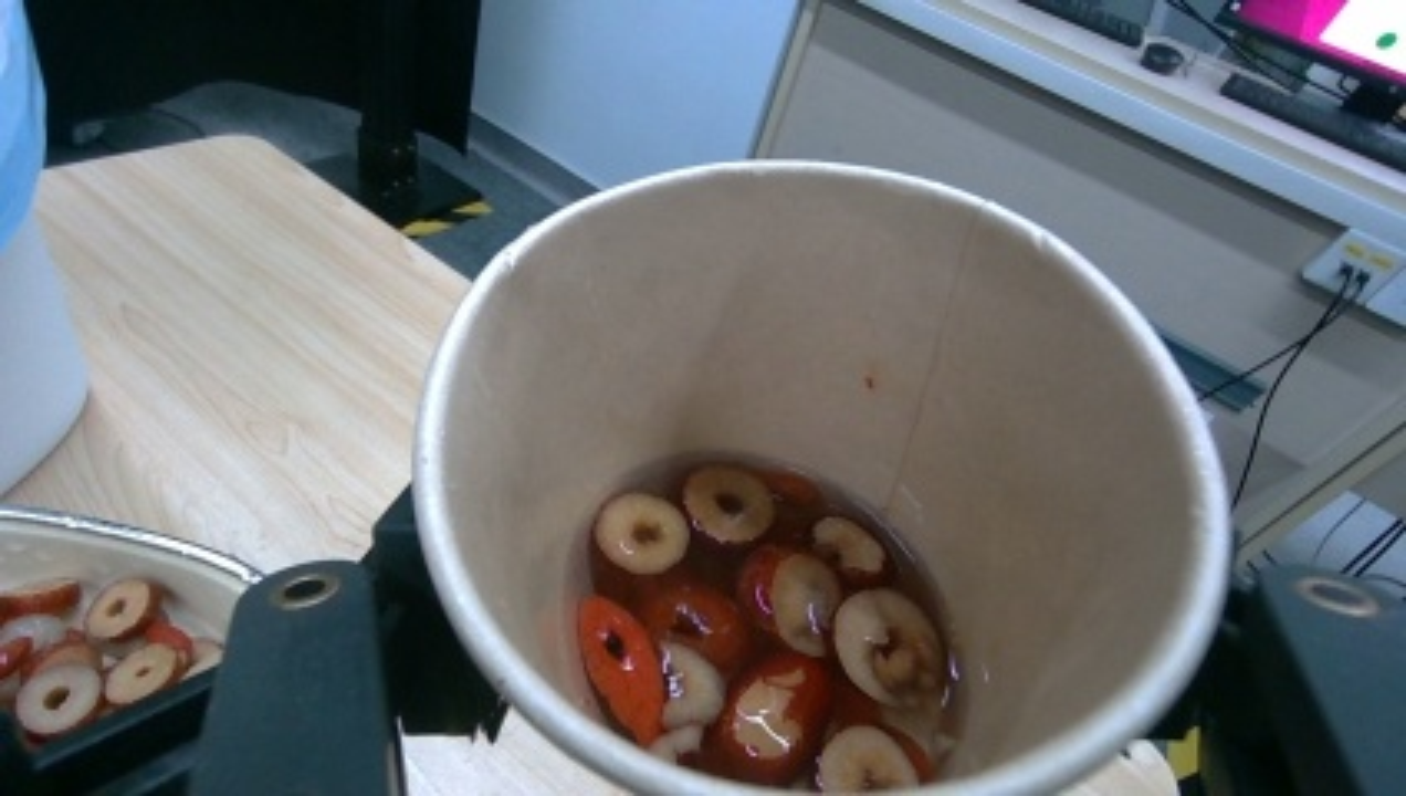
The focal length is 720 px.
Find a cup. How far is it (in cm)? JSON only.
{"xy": [797, 316], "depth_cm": 11.9}
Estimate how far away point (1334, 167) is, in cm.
100.4
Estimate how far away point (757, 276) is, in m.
0.114
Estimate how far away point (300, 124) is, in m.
1.708
